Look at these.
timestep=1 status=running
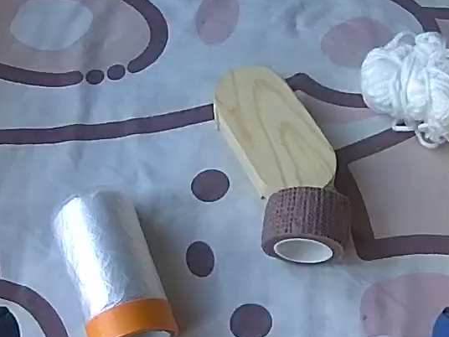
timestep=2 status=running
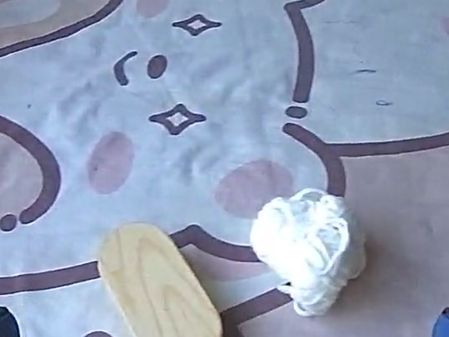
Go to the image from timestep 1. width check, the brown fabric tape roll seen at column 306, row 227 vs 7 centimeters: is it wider no
